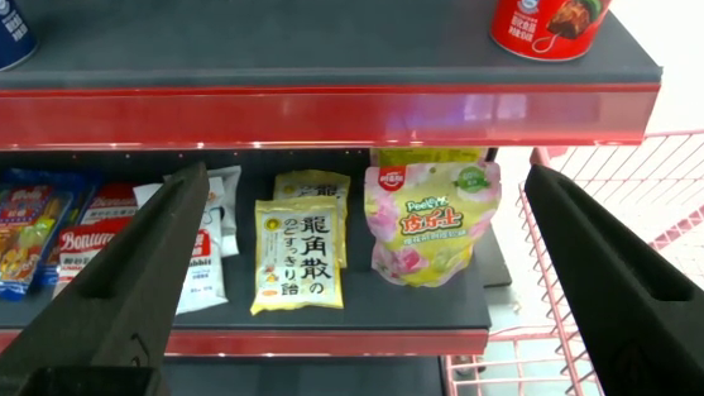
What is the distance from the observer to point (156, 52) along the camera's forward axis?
0.277 m

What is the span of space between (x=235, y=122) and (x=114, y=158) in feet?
1.886

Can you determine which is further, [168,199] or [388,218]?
[388,218]

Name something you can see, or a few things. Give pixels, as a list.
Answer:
- pink wire cart (675, 186)

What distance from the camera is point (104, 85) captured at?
10.09 inches

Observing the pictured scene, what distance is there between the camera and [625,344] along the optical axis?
0.279ft

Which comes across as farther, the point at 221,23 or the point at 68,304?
the point at 221,23

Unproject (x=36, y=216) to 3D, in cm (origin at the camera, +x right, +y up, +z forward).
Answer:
(-52.8, -3.2, 65.8)

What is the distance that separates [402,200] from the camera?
0.536 metres

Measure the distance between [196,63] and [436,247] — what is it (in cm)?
42.1

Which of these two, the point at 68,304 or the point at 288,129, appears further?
the point at 288,129

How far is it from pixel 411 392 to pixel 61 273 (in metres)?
0.722

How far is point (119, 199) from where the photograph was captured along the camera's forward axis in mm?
695

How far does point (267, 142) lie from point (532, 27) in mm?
189

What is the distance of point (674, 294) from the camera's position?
0.085 meters

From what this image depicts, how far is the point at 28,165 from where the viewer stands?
72.6cm

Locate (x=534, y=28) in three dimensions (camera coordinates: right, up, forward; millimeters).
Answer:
(118, 111, 270)

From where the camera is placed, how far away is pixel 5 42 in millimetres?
254
